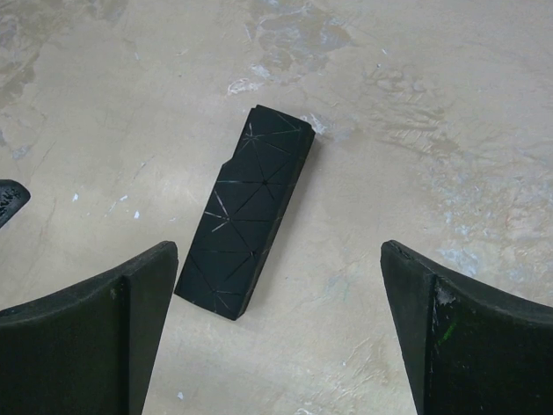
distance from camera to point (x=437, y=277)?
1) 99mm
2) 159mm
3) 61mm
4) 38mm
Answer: 1
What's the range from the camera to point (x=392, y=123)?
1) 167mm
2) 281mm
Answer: 2
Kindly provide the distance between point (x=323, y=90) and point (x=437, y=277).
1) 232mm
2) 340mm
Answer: 1
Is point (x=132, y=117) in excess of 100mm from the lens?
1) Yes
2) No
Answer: 1
